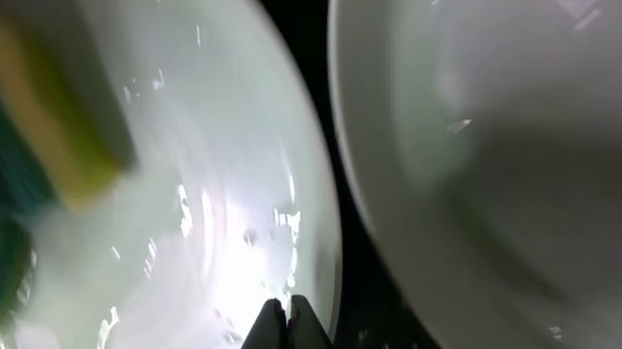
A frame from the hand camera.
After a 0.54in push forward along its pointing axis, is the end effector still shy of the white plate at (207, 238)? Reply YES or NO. YES
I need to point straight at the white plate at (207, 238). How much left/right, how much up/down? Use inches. 0.8in left / 0.2in up
